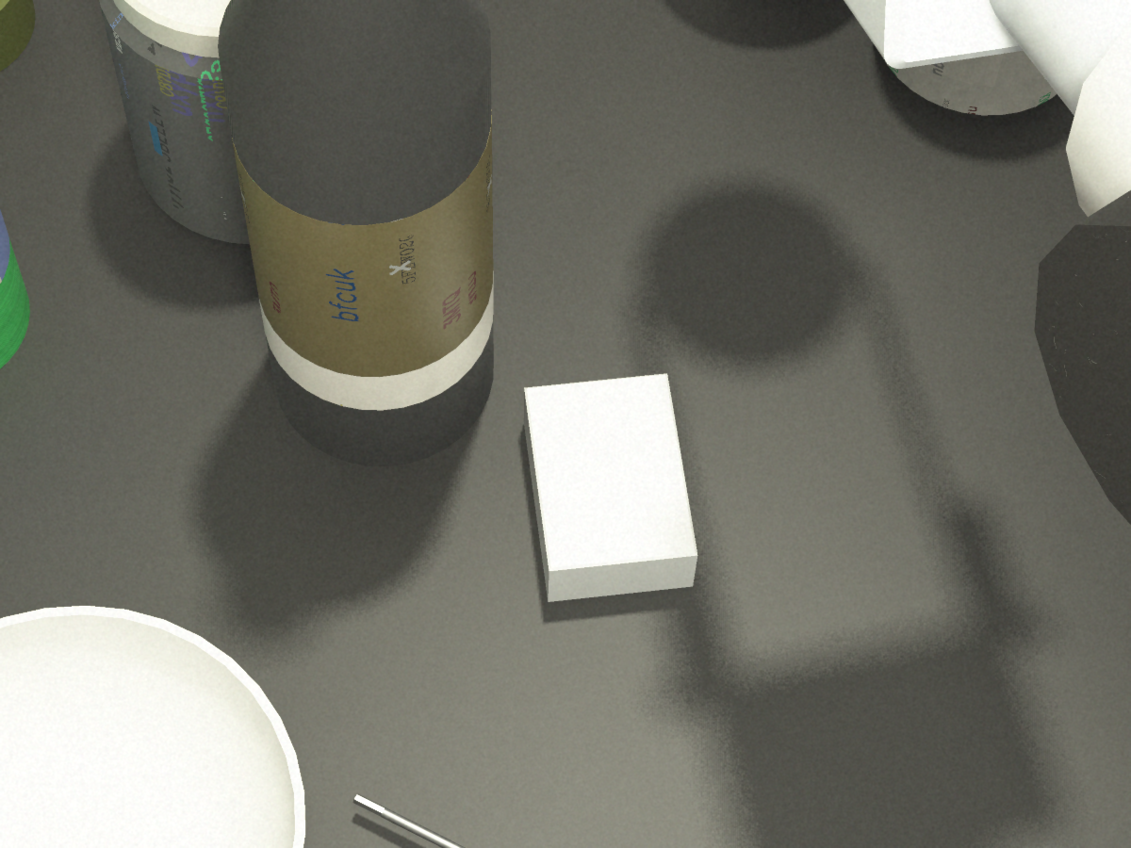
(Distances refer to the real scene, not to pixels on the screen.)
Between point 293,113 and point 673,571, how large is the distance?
218 mm

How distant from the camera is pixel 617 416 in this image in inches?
32.34

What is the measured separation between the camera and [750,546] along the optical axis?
0.829 metres

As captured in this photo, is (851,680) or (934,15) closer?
(934,15)

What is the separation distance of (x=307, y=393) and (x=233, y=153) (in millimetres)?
85

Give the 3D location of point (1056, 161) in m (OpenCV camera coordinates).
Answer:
(0.178, -0.095, 0.904)

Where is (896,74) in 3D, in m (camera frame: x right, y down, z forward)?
(0.122, -0.128, 0.913)

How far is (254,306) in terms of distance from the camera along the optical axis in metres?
0.868

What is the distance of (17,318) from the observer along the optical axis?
0.849 m

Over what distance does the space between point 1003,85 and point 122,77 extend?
12.22 inches

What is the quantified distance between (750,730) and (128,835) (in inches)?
7.83

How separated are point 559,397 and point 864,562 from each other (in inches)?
4.54

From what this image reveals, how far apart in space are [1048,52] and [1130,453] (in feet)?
0.356

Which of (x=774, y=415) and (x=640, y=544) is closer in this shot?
(x=640, y=544)

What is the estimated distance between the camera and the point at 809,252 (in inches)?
34.79

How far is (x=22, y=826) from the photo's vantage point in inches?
30.44

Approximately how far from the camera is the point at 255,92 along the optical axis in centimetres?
67.6

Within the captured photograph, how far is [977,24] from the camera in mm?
560

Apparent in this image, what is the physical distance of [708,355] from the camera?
2.831 feet

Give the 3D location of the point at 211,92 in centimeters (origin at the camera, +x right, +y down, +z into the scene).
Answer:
(-11.3, -10.6, 79.4)

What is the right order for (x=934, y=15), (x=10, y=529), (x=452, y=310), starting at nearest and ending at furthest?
(x=934, y=15) < (x=452, y=310) < (x=10, y=529)

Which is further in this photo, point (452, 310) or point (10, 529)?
point (10, 529)

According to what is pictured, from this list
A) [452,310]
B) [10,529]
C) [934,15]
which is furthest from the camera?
[10,529]
